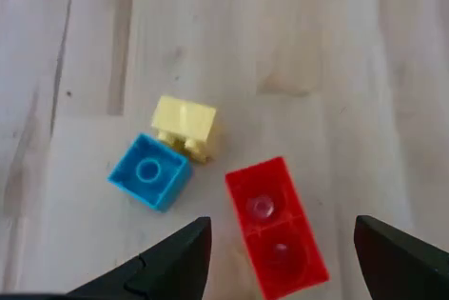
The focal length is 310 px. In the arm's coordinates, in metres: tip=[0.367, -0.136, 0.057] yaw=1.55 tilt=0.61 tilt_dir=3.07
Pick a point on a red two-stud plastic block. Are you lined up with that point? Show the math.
Red two-stud plastic block: pixel (275, 229)
Where the gripper would land, going straight down: (277, 235)
Error right in the image ≈ -0.001 m
Error up in the image ≈ 0.003 m
Image right, in the arm's axes = (cos(yaw), sin(yaw)) = (cos(1.55), sin(1.55)) = (0.021, 1.000)
Image up, in the arm's axes = (-sin(yaw), cos(yaw)) = (-1.000, 0.021)
Move = error right × image right + error up × image up = -0.001 × (0.021, 1.000) + 0.003 × (-1.000, 0.021) = (-0.003, -0.001) m
Goal = tip + move = (0.367, -0.136) + (-0.003, -0.001) = (0.364, -0.137) m
Length of the move = √((-0.003)² + (-0.001)²) = 0.003 m
Lined up (within 0.02 m)? 0.003 < 0.02, so yes
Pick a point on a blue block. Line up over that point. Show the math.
Blue block: pixel (149, 171)
Where the gripper would land, going straight down: (277, 235)
Error right in the image ≈ -0.069 m
Error up in the image ≈ 0.036 m
Image right, in the arm's axes = (cos(yaw), sin(yaw)) = (cos(1.55), sin(1.55)) = (0.021, 1.000)
Image up, in the arm's axes = (-sin(yaw), cos(yaw)) = (-1.000, 0.021)
Move = error right × image right + error up × image up = -0.069 × (0.021, 1.000) + 0.036 × (-1.000, 0.021) = (-0.037, -0.068) m
Goal = tip + move = (0.367, -0.136) + (-0.037, -0.068) = (0.330, -0.204) m
Length of the move = √((-0.037)² + (-0.068)²) = 0.077 m
Lined up to begin with (within 0.02 m)? 0.077 ≥ 0.02, so no
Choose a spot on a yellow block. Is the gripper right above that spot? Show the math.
Yellow block: pixel (185, 121)
Where the gripper would land, going straight down: (277, 235)
Error right in the image ≈ -0.047 m
Error up in the image ≈ 0.060 m
Image right, in the arm's axes = (cos(yaw), sin(yaw)) = (cos(1.55), sin(1.55)) = (0.021, 1.000)
Image up, in the arm's axes = (-sin(yaw), cos(yaw)) = (-1.000, 0.021)
Move = error right × image right + error up × image up = -0.047 × (0.021, 1.000) + 0.060 × (-1.000, 0.021) = (-0.061, -0.046) m
Goal = tip + move = (0.367, -0.136) + (-0.061, -0.046) = (0.306, -0.182) m
Length of the move = √((-0.061)² + (-0.046)²) = 0.076 m
Lined up (within 0.02 m)? 0.076 ≥ 0.02, so no
